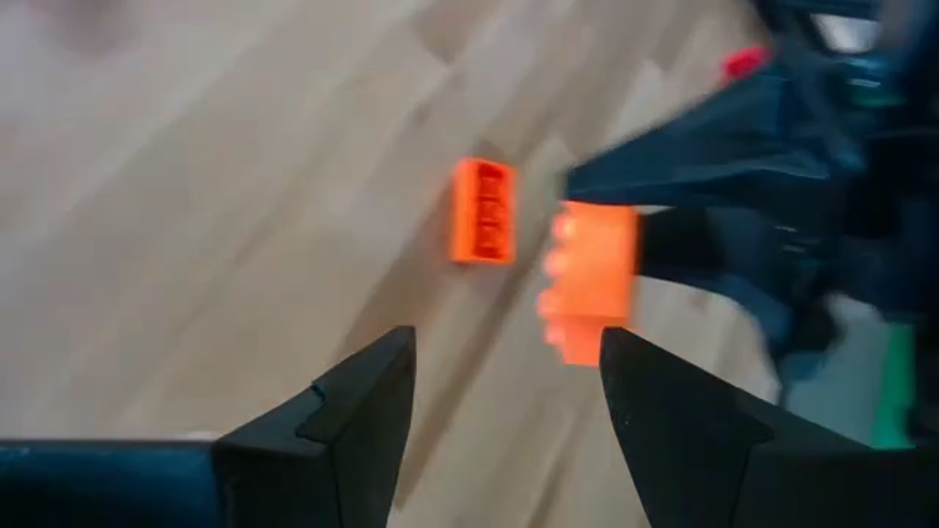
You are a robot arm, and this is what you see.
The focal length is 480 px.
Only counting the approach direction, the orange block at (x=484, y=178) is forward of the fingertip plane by 210mm.
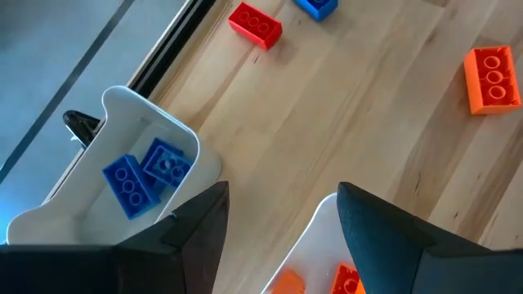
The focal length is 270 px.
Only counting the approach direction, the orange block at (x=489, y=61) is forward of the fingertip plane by 181mm.
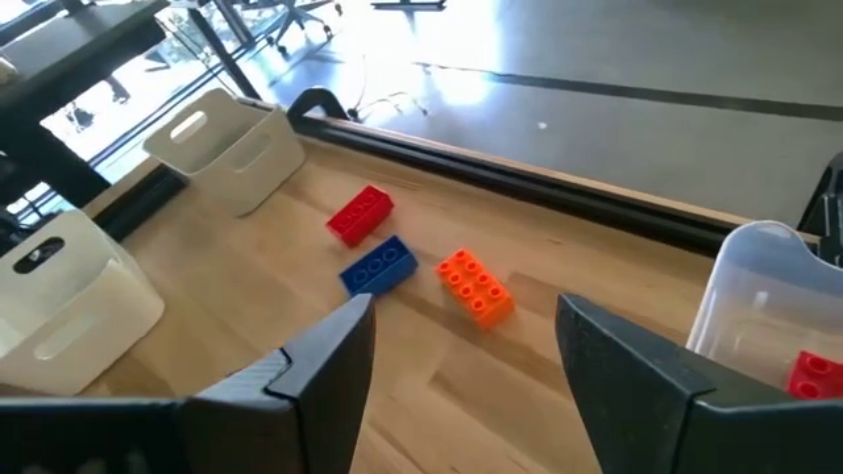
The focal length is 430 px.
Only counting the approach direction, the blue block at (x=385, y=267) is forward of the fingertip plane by 249mm.
